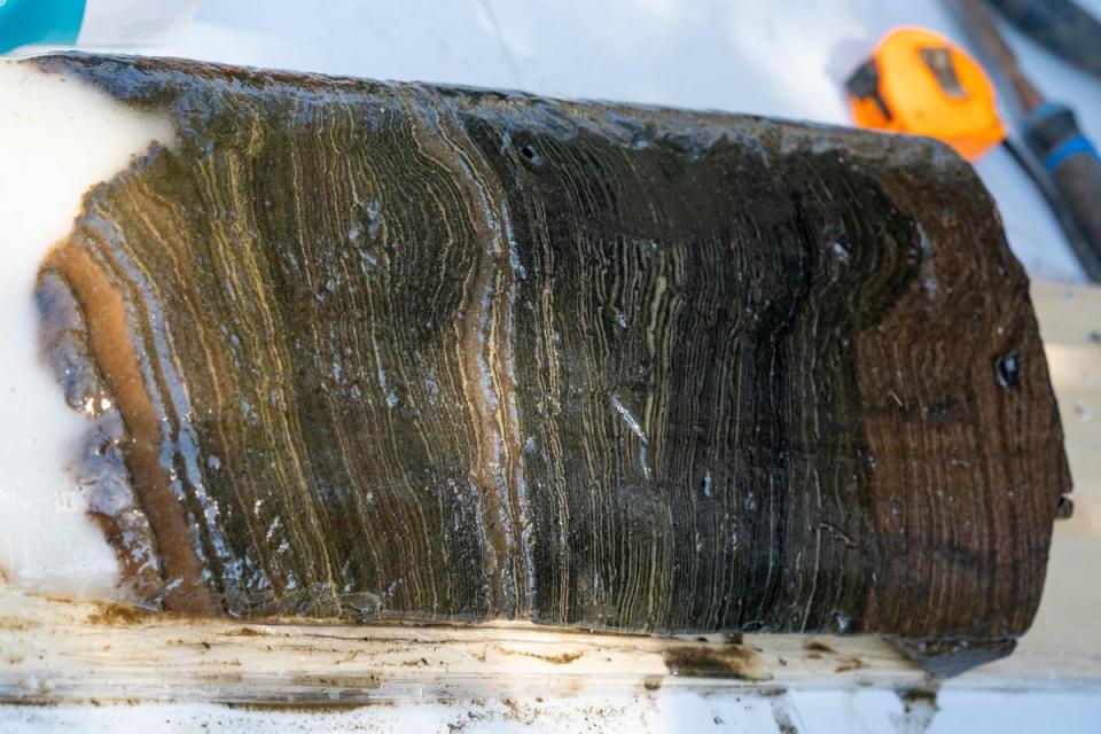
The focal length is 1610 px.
line length the dark sediment layer seen at (554, 361) to the orange tape measure seen at (927, 92) ... 28.3 cm.
sensor-to-orange tape measure distance ... 69.3 cm.
true distance the spot at pixel (268, 263) to the spot at pixel (614, 372) ... 11.1 cm.
the spot at pixel (449, 51) z distance from camera ... 65.4 cm.
point-to-point distance the spot at pixel (449, 51)–the spot at pixel (551, 322) ... 20.3 cm.
range to the dark sediment layer seen at (554, 361) ... 49.2 cm.
